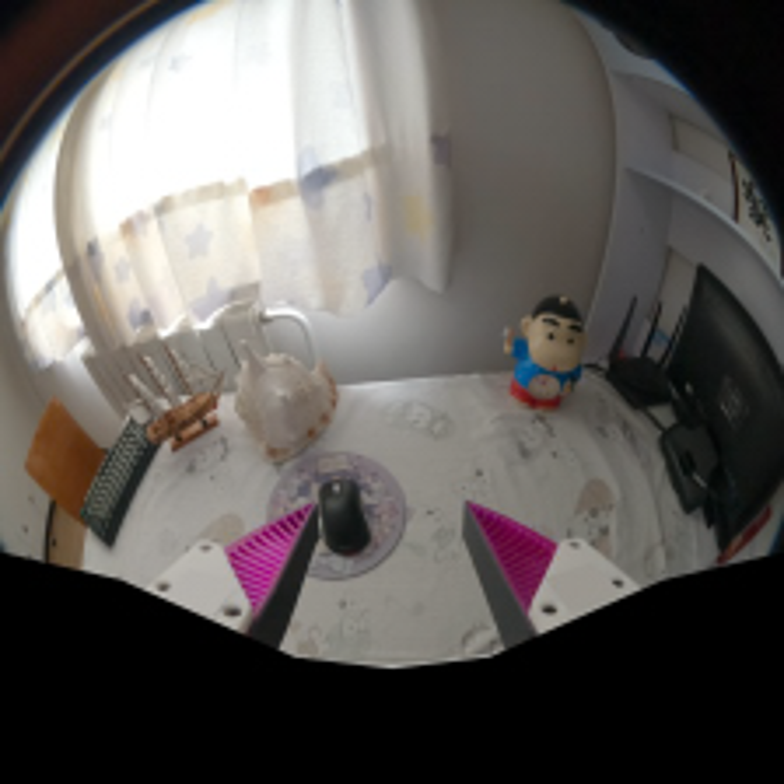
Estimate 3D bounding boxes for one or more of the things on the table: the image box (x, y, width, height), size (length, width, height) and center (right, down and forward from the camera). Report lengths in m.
large conch shell: [234, 343, 102, 119], [0.192, 0.124, 0.146], [-0.178, 0.013, 0.523] m

